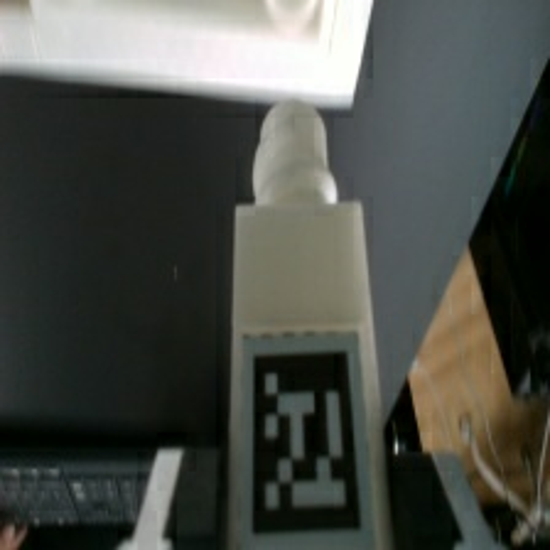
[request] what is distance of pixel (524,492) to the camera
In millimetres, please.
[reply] That's 2762 mm.
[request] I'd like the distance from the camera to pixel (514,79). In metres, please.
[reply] Somewhere near 0.29 m.
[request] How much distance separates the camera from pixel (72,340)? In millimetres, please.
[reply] It's roughly 389 mm from the lens.
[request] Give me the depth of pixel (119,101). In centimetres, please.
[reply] Approximately 27 cm.
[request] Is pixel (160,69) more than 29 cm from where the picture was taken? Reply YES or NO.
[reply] NO
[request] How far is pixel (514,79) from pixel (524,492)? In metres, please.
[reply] They're about 3.09 m apart.
